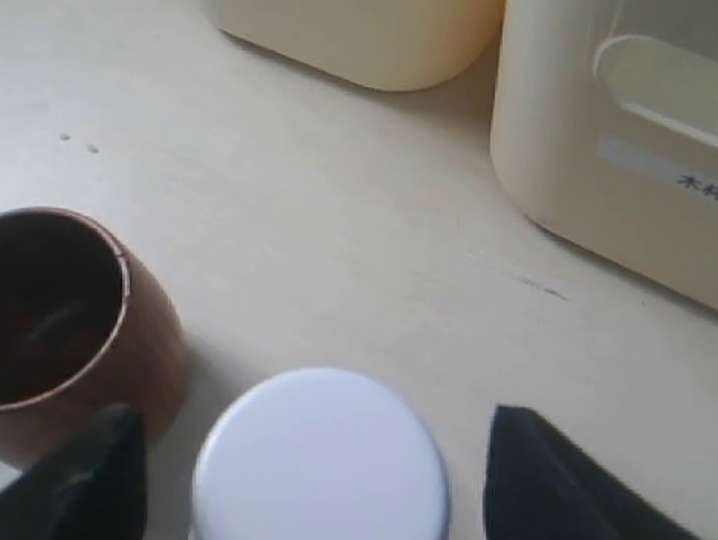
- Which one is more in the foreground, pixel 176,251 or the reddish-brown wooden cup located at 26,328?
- The reddish-brown wooden cup located at 26,328
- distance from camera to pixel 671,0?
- 188 millimeters
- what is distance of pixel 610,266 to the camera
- 309 millimeters
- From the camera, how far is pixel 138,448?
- 112 millimeters
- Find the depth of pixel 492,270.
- 308 millimeters
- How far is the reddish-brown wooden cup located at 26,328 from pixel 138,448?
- 168 millimeters
